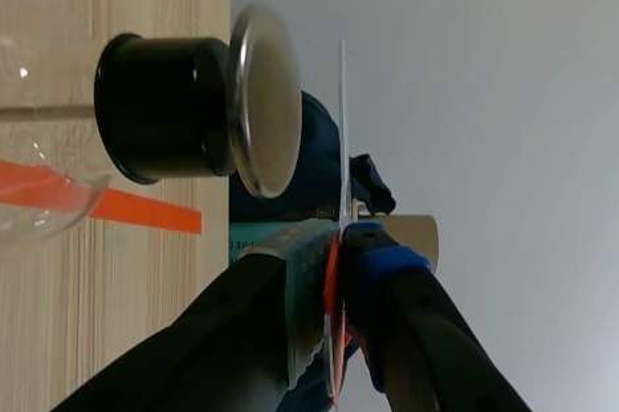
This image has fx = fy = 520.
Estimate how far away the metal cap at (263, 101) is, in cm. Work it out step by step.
Actual size ≈ 4.6 cm
Opposite edges: (259, 5), (267, 196)
Size in the image = sqrt((267 - 259)^2 + (196 - 5)^2) = 191 px
Distance = focal length * actual size / size in the image = 520 * 4.6 / 191 = 12.5 cm
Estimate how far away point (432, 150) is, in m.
1.055
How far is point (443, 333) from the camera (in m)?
0.080
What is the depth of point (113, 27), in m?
0.318
